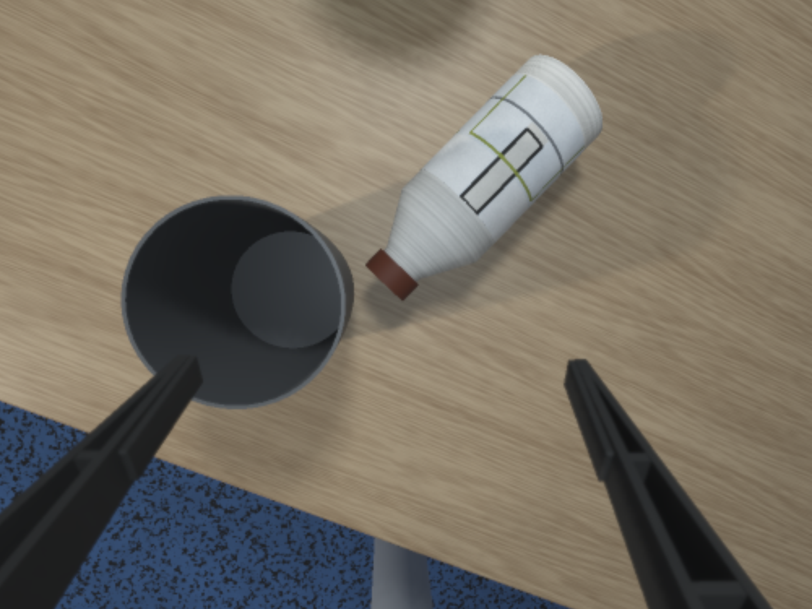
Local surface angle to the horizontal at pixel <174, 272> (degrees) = 89
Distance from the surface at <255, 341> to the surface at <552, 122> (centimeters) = 20.7
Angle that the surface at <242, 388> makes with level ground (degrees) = 89
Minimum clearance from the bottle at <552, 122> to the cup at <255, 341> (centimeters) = 0.9
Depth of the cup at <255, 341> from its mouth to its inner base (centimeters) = 11.2
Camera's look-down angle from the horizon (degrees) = 85
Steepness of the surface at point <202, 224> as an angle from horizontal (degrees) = 89
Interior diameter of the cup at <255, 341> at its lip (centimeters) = 7.9
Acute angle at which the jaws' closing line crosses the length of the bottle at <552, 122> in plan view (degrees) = 47
